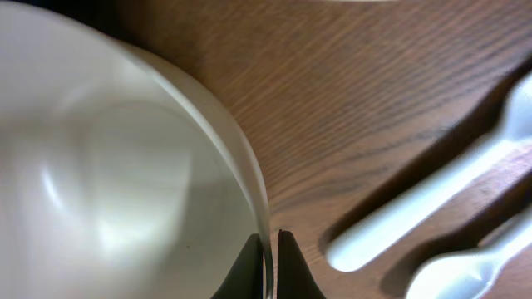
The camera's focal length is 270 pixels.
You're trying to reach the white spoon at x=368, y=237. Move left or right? Right.
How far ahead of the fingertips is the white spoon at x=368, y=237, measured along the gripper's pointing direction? 3.6 cm.
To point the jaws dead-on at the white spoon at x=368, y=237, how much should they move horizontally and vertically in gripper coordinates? Right: 5.4 cm and down: 2.9 cm.
